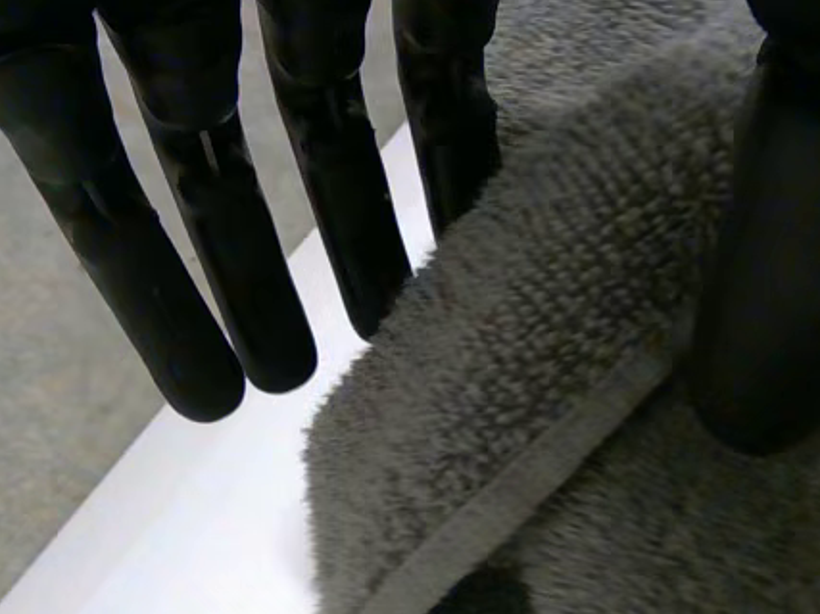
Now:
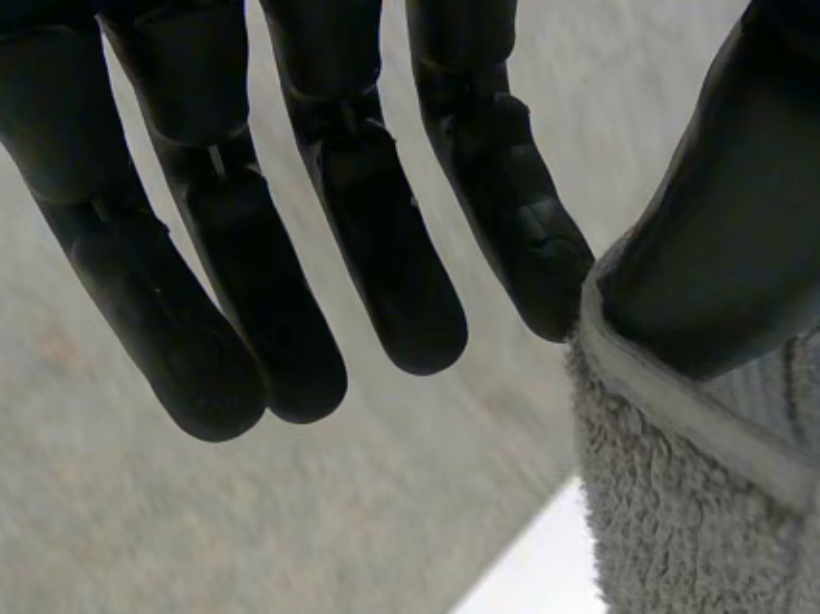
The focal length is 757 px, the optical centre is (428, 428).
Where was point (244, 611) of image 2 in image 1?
out of view
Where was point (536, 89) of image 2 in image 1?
out of view
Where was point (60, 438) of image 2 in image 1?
out of view
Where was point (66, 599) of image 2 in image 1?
out of view
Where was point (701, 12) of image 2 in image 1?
out of view
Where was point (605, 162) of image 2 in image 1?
out of view
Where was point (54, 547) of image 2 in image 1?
out of view
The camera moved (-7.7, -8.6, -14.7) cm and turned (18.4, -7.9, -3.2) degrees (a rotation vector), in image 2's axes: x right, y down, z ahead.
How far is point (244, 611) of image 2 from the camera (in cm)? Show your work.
In image 1: out of view, so can't triangulate
Depth ≈ 64.7 cm
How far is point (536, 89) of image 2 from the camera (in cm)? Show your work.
In image 1: out of view, so can't triangulate
Depth ≈ 81.7 cm
